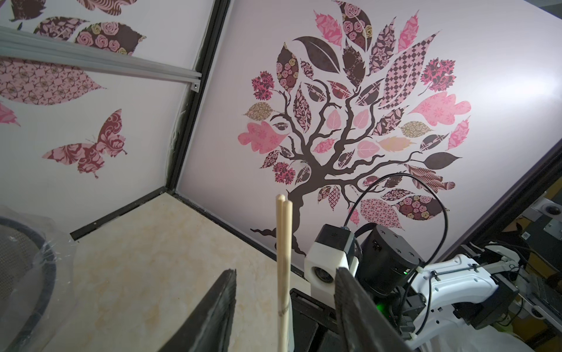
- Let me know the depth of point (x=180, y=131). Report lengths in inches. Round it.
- 30 in
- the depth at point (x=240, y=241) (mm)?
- 749 mm
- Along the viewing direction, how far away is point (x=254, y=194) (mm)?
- 797 mm
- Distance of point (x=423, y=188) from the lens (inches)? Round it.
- 26 in
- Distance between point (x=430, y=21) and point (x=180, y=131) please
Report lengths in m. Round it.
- 0.86 m
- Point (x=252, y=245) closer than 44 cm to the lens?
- no
